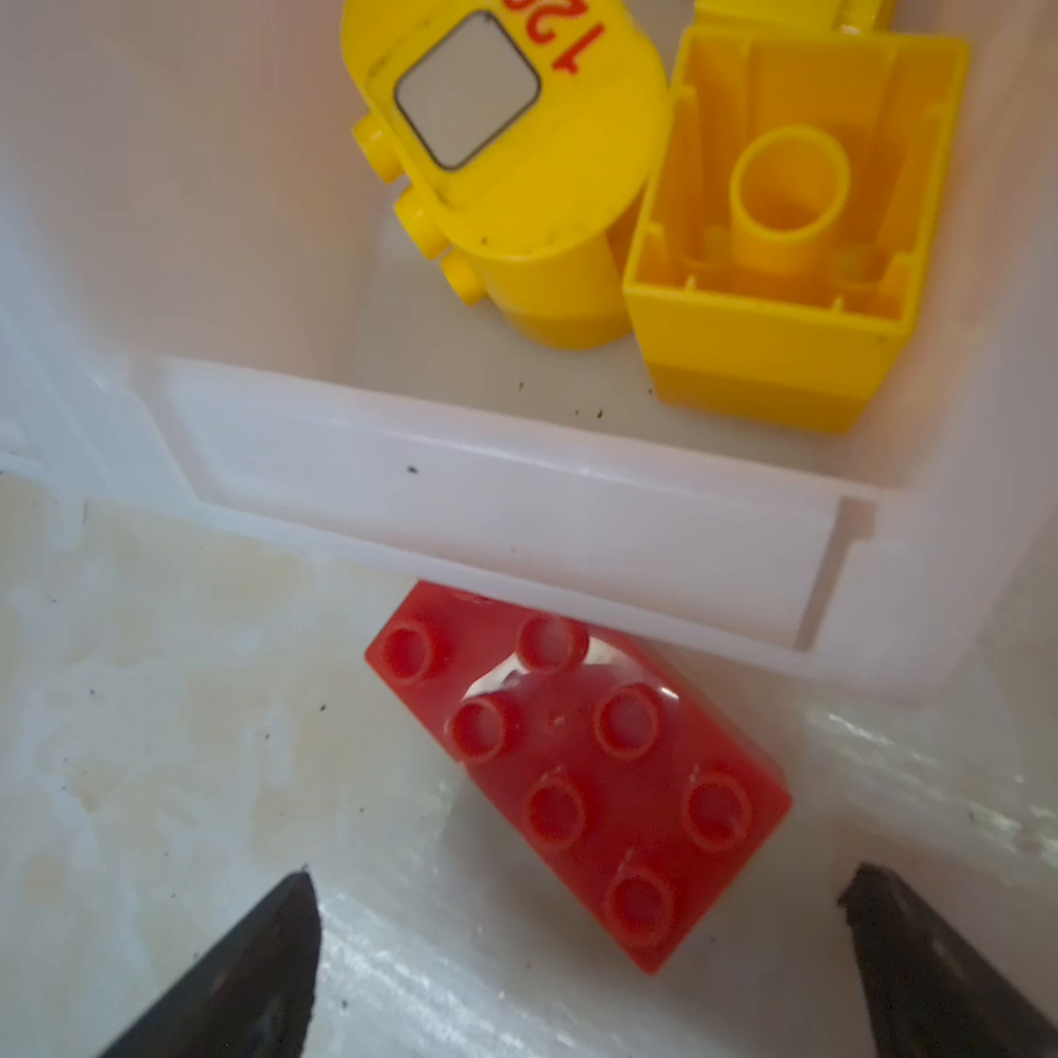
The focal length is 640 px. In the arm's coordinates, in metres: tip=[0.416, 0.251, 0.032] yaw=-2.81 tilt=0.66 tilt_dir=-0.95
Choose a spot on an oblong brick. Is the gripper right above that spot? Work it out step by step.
Oblong brick: at (576, 769)
Going straight down, the gripper lands at: (581, 917)
Offset right in the image ≈ 0.001 m
Offset up in the image ≈ 0.020 m
Image right, in the arm's axes = (cos(yaw), sin(yaw)) = (cos(-2.81), sin(-2.81)) = (-0.946, -0.326)
Image up, in the arm's axes = (-sin(yaw), cos(yaw)) = (0.326, -0.946)
Move = offset right × image right + offset up × image up = 0.001 × (-0.946, -0.326) + 0.020 × (0.326, -0.946) = (0.006, -0.019) m
New position = tip + move = (0.416, 0.251) + (0.006, -0.019) = (0.422, 0.232) m
Distance to move = √(0.006² + (-0.019)²) = 0.01992 m
Lined up (within 0.02 m)? 0.01992 < 0.02, so yes
